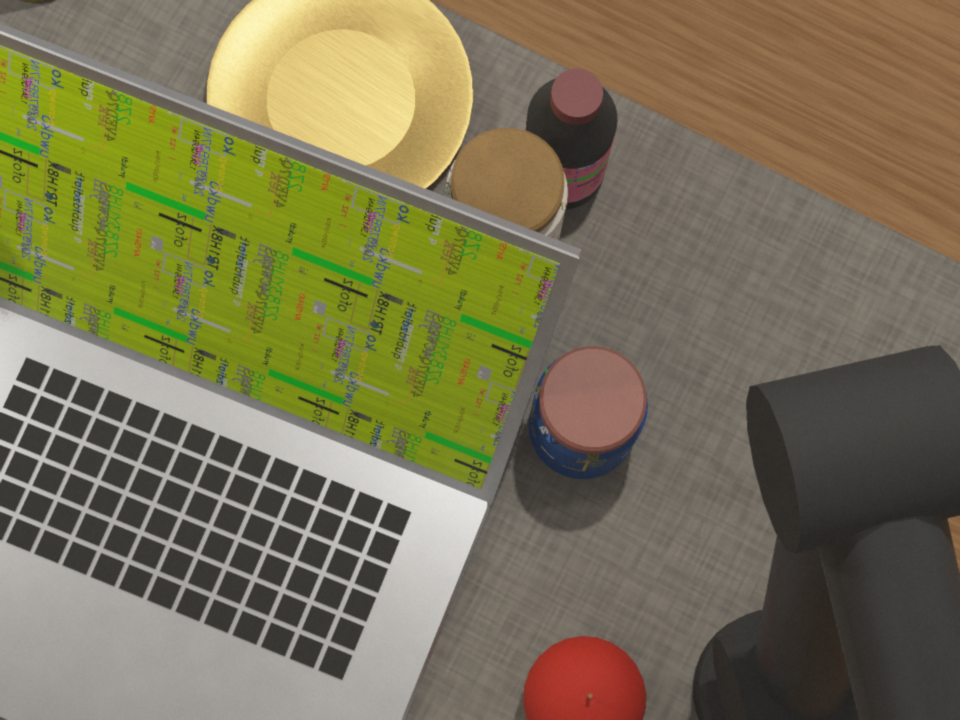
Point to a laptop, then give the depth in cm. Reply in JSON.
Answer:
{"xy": [238, 405], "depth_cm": 112.3}

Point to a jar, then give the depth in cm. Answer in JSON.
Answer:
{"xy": [587, 412], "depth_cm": 103.9}

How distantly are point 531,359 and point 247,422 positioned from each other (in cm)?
20.6

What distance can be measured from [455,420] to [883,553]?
0.372m

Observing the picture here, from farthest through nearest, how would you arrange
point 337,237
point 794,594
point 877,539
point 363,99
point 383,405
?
1. point 363,99
2. point 383,405
3. point 337,237
4. point 794,594
5. point 877,539

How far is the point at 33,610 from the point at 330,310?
265 mm

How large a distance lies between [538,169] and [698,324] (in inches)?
7.08

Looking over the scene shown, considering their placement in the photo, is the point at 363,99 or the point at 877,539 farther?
the point at 363,99

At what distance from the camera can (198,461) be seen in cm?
111.3

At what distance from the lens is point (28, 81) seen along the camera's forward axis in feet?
3.274

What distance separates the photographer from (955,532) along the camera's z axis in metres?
1.840

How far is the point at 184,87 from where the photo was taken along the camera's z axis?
118.1 cm

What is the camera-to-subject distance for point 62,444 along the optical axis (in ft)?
3.655

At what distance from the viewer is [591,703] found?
3.383ft

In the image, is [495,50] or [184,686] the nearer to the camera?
[184,686]

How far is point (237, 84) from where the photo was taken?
1170mm

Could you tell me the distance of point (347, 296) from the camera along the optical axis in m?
1.031

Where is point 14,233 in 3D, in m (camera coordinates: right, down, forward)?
(-0.283, -0.077, 1.084)

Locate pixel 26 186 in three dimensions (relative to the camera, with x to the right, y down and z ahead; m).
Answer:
(-0.268, -0.103, 1.054)
